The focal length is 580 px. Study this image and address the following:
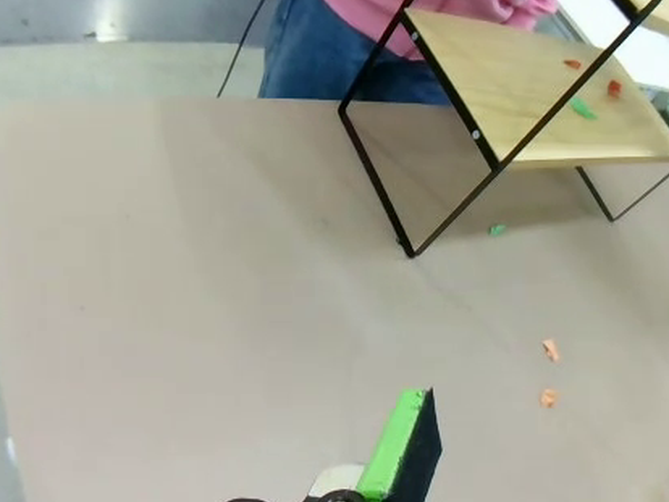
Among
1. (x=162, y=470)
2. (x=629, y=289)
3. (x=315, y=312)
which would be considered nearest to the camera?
(x=162, y=470)

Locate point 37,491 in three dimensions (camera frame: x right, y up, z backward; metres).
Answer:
(-0.207, -0.166, -0.346)

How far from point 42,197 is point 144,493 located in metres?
0.276

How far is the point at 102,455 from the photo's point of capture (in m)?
0.396

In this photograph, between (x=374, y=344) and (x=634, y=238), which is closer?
(x=374, y=344)

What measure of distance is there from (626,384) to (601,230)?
0.285 m

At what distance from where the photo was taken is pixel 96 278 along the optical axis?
485 mm

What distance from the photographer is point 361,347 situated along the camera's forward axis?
23.41 inches

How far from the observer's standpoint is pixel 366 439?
1.760 feet

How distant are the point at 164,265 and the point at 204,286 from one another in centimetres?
4.4

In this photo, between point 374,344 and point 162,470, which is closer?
point 162,470

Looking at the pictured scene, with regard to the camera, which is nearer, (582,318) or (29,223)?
(29,223)

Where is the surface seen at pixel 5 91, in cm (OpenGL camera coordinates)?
(-96.3, 46.7, -148.0)

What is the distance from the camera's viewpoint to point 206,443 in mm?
461

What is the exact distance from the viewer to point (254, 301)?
56.8cm

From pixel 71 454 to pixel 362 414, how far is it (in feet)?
0.913

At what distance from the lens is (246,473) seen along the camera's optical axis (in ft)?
1.529

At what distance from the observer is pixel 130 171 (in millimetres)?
568

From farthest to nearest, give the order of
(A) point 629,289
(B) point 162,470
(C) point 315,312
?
1. (A) point 629,289
2. (C) point 315,312
3. (B) point 162,470

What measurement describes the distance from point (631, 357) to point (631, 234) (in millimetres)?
272

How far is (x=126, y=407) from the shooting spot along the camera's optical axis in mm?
434

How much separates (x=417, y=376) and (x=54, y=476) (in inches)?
14.76

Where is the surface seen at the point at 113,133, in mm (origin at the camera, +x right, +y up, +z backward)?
(-234, 125, -581)
